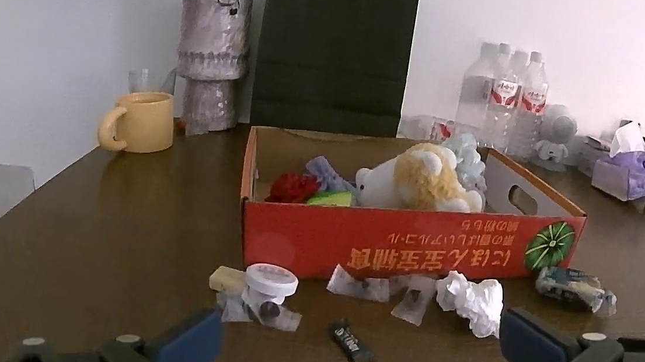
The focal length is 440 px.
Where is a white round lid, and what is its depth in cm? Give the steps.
Pixel: (265, 278)
Opposite edges: (245, 273), (297, 286)
Apparent size = √((297 − 245)² + (286 − 273)²) = 54 px
Real size ≈ 4.1 cm
Depth = focal length × real size ÷ apparent size = 440 × 4.1 ÷ 54 = 33.4 cm
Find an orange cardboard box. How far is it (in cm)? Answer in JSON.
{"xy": [528, 228], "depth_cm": 38.7}
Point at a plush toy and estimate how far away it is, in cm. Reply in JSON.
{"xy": [418, 178], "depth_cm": 41.5}
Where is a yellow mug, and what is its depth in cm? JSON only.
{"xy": [139, 125], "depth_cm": 57.5}
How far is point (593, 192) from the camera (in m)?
0.74
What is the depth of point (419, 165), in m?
0.41
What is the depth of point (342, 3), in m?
0.67
